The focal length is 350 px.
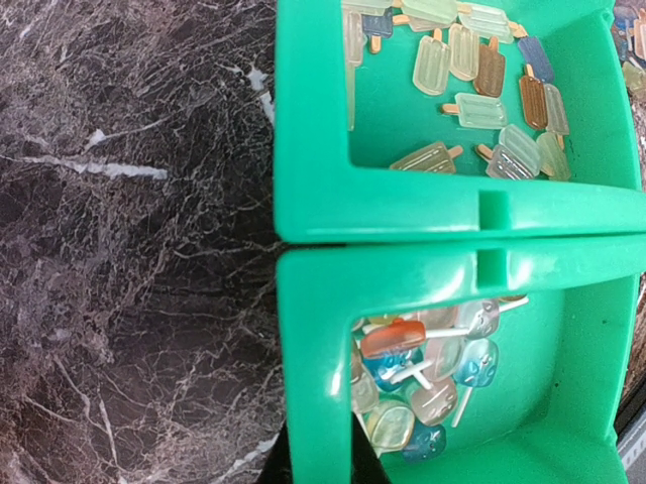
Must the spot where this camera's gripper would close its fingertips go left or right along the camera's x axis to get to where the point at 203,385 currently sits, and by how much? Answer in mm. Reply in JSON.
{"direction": "left", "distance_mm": 55}

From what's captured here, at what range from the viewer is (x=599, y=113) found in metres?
0.12

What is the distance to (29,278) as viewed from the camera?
13.5cm

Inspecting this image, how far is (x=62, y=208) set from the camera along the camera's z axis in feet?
0.44

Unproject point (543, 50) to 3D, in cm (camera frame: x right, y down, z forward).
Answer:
(12.4, -10.4, 13.9)

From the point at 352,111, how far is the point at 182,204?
0.263 ft

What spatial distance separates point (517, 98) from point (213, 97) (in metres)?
0.14

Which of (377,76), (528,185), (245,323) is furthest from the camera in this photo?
(245,323)

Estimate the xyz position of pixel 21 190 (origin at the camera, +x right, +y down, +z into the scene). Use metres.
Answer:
(-0.148, -0.027, 0.131)

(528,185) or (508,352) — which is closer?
(528,185)

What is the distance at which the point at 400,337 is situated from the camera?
4.54 inches

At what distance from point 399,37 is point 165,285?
148 mm

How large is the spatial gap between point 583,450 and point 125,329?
0.790 feet

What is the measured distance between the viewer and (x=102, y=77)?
0.13 meters

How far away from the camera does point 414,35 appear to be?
12.7cm

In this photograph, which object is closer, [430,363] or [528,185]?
[528,185]

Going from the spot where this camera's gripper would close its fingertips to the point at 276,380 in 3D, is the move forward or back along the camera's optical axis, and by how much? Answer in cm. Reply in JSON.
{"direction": "forward", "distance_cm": 6.0}

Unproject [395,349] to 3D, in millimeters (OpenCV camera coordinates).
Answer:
(29, 38, 117)

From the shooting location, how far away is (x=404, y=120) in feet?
0.42

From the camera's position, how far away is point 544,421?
0.490ft

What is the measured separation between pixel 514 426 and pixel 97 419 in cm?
22.6

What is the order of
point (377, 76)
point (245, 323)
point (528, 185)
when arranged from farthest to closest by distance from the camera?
point (245, 323) > point (377, 76) > point (528, 185)

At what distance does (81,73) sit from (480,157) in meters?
0.19

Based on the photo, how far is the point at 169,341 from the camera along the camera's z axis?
146 millimetres

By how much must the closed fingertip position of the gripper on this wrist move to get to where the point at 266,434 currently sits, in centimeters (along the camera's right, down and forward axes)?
(-2.6, 4.1, 6.2)

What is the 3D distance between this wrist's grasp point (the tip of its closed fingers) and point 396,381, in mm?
44

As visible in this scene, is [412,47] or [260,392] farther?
[260,392]
